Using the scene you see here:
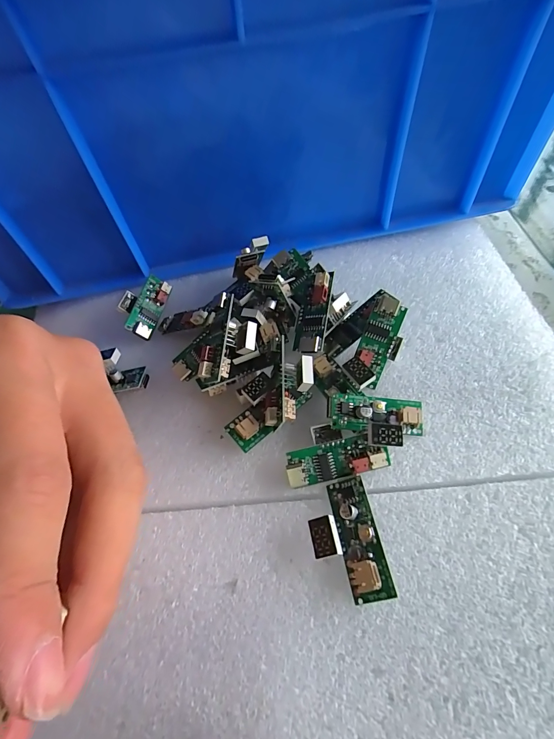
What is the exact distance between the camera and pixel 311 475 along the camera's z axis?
13.2cm

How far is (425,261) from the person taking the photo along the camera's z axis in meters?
0.20

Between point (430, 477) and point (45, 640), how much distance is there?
12.2cm

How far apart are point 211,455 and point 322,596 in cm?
6.5

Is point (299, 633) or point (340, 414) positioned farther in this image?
point (340, 414)

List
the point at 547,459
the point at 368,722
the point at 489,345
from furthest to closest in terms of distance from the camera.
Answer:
1. the point at 489,345
2. the point at 547,459
3. the point at 368,722

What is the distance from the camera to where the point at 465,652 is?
0.339ft

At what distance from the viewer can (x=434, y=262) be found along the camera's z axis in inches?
7.76

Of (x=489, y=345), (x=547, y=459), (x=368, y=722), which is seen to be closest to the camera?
(x=368, y=722)

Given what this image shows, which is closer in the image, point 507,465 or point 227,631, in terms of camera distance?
point 227,631

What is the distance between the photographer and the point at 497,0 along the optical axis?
134 millimetres

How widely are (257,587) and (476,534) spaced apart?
0.252ft

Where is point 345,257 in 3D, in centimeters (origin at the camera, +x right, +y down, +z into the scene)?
(4.0, -6.7, 20.6)

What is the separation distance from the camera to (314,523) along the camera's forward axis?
0.12 m

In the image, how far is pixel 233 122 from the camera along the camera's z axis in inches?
6.78

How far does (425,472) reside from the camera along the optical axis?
132 mm

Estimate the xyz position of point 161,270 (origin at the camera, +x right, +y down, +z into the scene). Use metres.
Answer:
(-0.069, -0.059, 0.207)

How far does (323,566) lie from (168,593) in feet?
0.17

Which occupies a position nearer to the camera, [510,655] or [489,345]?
[510,655]

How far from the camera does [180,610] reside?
114 mm

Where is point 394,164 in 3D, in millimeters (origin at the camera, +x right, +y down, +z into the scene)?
(62, -107, 182)

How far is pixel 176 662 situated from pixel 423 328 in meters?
0.17

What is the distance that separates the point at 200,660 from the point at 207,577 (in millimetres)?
22
